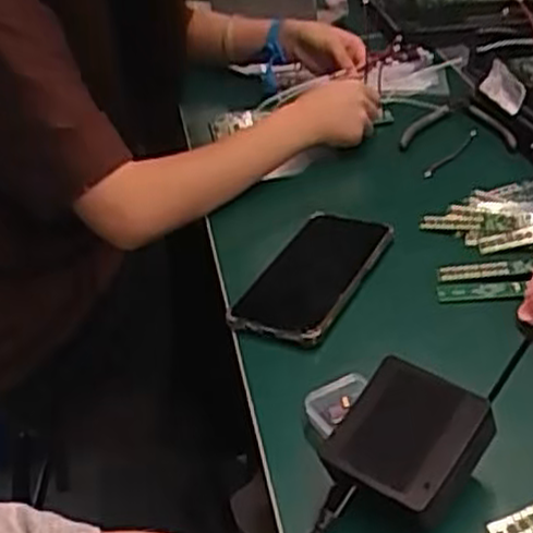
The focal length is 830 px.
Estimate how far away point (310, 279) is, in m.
0.67
